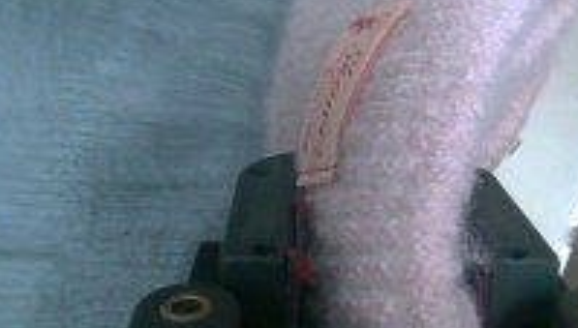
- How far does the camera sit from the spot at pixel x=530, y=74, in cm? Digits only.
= 12.1
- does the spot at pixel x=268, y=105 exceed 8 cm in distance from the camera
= yes
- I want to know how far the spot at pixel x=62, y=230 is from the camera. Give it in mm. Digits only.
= 152
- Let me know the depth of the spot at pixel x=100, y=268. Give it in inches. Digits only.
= 5.6
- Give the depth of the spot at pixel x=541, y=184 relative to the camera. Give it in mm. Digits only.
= 145
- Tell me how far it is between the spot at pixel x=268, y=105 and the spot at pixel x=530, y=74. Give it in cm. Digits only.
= 5.6
